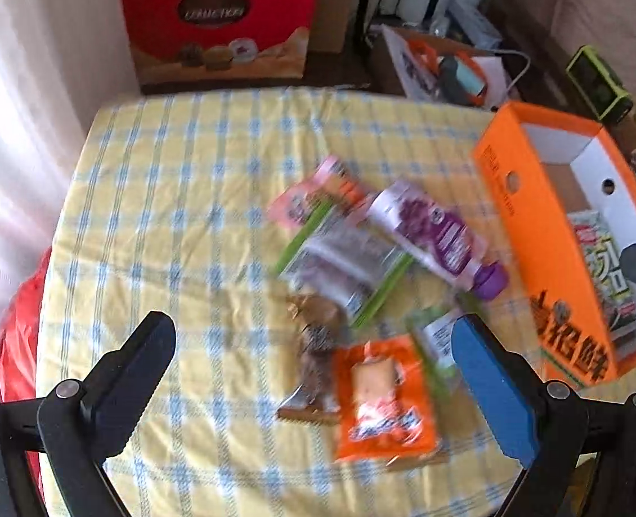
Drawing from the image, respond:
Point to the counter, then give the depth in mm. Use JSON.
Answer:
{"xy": [180, 215], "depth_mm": 248}

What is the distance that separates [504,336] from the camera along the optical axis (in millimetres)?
244

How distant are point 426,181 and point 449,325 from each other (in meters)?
0.142

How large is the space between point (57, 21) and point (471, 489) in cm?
51.9

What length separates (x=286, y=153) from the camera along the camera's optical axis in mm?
283

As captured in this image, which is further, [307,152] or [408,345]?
[307,152]

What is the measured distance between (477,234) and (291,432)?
0.210 meters

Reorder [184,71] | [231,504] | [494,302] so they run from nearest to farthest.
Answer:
1. [231,504]
2. [494,302]
3. [184,71]

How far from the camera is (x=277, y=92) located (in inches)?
12.20

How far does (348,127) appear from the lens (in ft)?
1.001

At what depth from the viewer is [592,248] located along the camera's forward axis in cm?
27.9

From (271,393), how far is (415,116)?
0.289 metres

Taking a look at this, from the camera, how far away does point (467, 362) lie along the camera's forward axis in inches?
3.88

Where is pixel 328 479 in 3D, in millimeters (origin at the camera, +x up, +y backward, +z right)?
(-140, -187, 7)

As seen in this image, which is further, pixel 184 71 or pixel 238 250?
pixel 184 71

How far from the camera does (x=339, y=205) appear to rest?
0.831 ft

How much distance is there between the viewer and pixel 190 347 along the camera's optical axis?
21.1 centimetres

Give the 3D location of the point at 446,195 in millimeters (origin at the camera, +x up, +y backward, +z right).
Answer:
(55, -292, 115)
